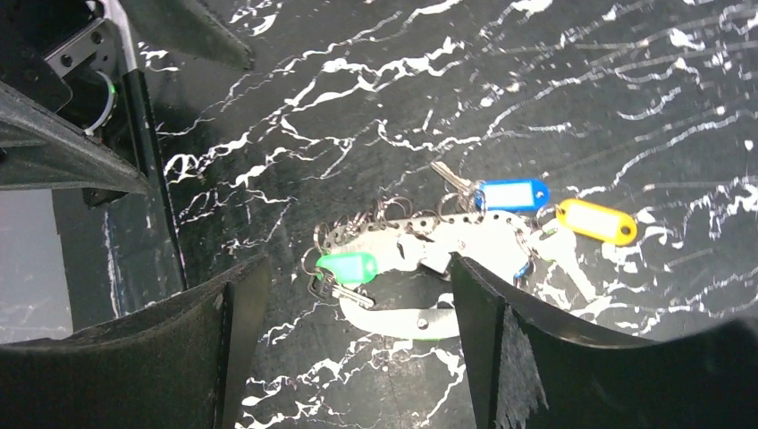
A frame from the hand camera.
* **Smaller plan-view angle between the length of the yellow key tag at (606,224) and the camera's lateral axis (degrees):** 21
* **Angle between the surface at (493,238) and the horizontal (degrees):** 3
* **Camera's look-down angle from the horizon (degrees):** 71
